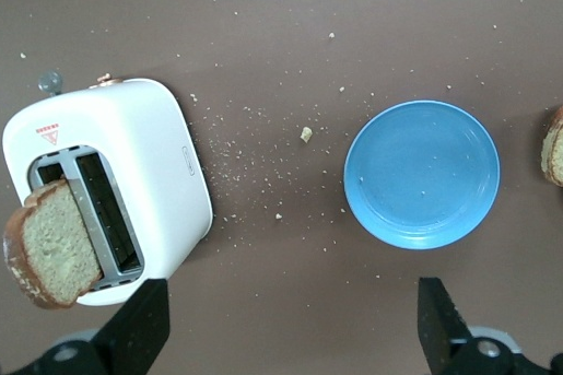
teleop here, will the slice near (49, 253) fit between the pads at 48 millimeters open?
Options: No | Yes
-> No
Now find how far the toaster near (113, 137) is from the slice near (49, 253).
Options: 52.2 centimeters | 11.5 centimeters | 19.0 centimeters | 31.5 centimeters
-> 11.5 centimeters
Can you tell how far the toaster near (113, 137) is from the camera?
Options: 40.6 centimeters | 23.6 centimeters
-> 40.6 centimeters
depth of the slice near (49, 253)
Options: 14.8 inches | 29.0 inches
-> 14.8 inches
